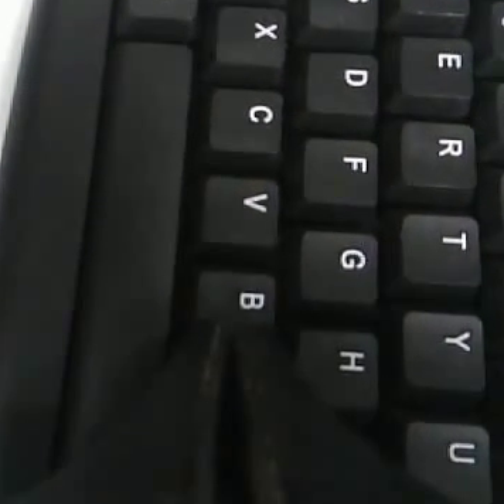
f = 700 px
- gap fingertips the keyboard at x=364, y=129 (cm): 6
